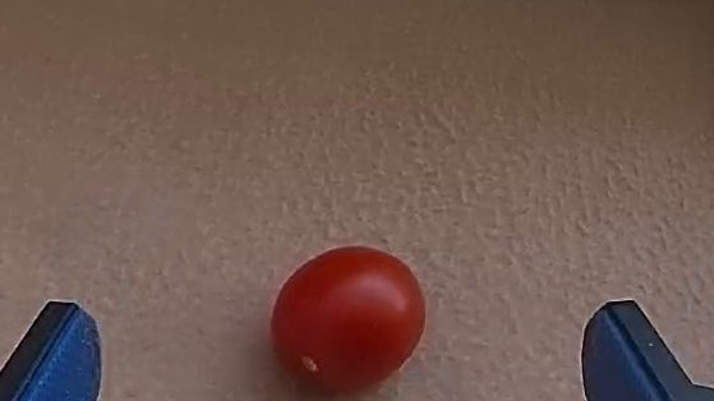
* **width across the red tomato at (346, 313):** 3.0 cm
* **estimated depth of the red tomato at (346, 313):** 15.5 cm
